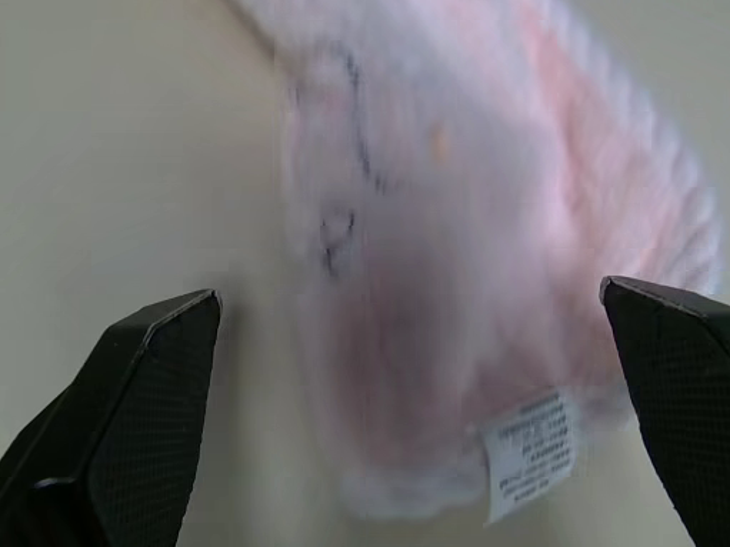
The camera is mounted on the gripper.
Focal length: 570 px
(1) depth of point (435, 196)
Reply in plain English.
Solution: 124 mm.
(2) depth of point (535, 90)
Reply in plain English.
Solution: 150 mm.
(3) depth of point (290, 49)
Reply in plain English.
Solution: 130 mm.
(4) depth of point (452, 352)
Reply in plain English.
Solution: 110 mm.
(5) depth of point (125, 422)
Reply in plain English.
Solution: 64 mm.
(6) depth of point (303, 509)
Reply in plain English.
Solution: 110 mm.
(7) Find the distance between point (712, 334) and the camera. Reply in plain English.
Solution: It's 72 mm away.
